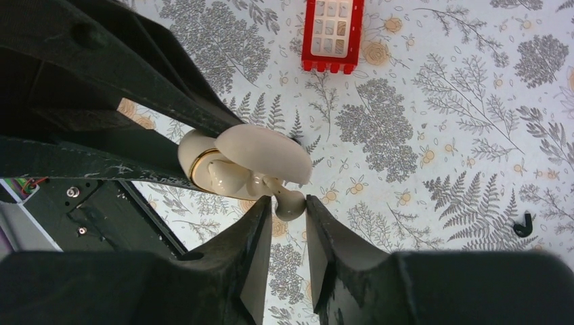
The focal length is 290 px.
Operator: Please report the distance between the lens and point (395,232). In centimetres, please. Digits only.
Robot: 37.5
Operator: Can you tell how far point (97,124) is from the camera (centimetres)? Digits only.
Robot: 13.3
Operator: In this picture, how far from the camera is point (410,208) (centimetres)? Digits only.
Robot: 37.1
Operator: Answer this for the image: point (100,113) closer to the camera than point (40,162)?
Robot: No
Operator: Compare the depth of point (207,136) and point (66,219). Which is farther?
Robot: point (66,219)
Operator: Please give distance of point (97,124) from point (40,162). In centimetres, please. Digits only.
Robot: 3.2
